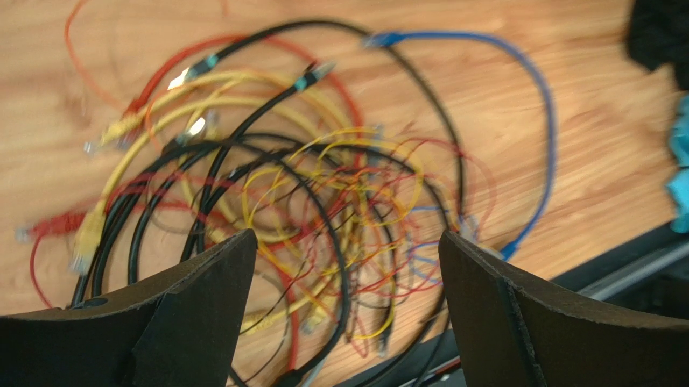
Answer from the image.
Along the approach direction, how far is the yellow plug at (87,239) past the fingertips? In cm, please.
5.0
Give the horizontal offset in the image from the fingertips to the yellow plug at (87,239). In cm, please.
left 18.4
